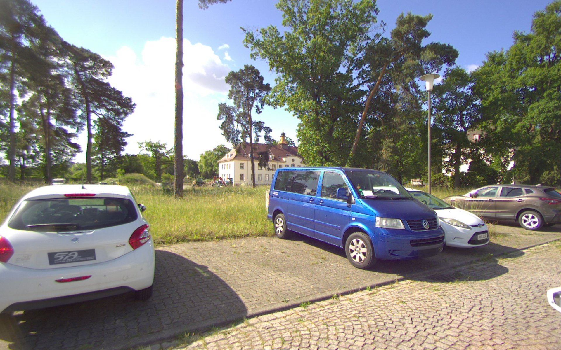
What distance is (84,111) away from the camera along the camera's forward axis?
37063mm

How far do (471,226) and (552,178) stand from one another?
7368cm

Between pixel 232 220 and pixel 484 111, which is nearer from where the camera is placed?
pixel 232 220

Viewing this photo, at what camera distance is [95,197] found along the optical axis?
142 inches

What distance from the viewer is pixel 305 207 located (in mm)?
6833

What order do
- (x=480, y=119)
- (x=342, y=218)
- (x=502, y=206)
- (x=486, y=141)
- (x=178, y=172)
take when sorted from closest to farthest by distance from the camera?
(x=342, y=218) < (x=502, y=206) < (x=178, y=172) < (x=486, y=141) < (x=480, y=119)

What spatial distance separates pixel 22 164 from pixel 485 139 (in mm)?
106919

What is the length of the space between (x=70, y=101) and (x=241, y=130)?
2520cm

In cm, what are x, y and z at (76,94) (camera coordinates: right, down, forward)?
(-2999, -1149, 4177)

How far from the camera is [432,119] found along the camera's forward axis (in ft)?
146

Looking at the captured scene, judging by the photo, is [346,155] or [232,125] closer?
[346,155]

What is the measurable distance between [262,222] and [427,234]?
4.76m

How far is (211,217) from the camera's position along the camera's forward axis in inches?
356

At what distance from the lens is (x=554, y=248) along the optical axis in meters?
7.04

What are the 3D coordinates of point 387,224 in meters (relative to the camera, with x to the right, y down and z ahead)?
(1.90, 0.83, 5.24)

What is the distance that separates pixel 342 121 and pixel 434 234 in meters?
36.3

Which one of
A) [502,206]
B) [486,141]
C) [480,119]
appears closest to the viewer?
[502,206]

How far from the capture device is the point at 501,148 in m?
39.9

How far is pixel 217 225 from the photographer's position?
324 inches

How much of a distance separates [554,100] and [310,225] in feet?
158

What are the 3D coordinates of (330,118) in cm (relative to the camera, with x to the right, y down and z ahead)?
(626, -748, 3814)

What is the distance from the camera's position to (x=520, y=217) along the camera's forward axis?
1057 centimetres

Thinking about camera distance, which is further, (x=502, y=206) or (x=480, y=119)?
(x=480, y=119)
